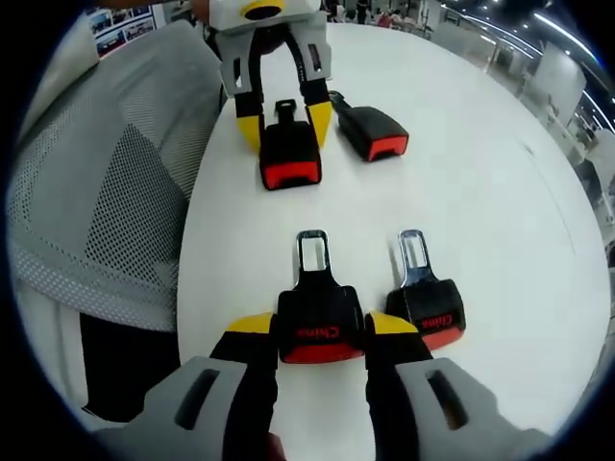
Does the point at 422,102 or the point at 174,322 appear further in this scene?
the point at 422,102

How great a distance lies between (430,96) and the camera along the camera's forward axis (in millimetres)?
276

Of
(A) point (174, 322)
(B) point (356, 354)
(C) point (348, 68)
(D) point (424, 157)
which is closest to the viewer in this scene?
(B) point (356, 354)

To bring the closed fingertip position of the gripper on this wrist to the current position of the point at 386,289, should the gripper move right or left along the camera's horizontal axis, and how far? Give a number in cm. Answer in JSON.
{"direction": "right", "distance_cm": 4.9}

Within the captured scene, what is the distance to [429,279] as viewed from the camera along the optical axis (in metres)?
0.125

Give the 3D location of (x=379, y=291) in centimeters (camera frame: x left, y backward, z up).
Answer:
(-4.7, -13.5, -4.3)

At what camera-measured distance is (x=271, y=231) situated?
0.158 metres

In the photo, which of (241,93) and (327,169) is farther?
(327,169)

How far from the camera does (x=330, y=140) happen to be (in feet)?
0.692

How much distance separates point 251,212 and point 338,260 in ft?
0.271

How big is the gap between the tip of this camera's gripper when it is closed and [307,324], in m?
0.022

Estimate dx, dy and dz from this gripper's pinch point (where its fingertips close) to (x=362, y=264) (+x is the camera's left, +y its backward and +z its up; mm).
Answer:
(-32, -20, 37)

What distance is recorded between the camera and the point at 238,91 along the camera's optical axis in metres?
0.137

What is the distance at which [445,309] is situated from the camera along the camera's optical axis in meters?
0.105

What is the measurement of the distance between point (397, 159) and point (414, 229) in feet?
0.280

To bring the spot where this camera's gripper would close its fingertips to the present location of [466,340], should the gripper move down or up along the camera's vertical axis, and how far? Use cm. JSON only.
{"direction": "down", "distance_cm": 2.6}

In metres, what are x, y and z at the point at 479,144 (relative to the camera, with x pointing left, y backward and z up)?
(-0.273, -0.230, 0.143)

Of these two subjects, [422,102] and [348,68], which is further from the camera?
[348,68]

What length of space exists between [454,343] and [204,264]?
20.7 centimetres

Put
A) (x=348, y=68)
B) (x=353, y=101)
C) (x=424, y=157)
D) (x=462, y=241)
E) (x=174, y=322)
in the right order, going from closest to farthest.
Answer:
(x=174, y=322) → (x=462, y=241) → (x=424, y=157) → (x=353, y=101) → (x=348, y=68)

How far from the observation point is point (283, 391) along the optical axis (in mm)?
102

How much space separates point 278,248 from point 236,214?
50mm

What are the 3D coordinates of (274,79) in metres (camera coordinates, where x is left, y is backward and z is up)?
(0.072, -0.294, 0.280)

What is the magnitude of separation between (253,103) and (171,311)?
192 millimetres

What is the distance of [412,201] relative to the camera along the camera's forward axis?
17.3cm

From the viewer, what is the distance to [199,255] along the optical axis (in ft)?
0.485

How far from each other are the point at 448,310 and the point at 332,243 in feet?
0.320
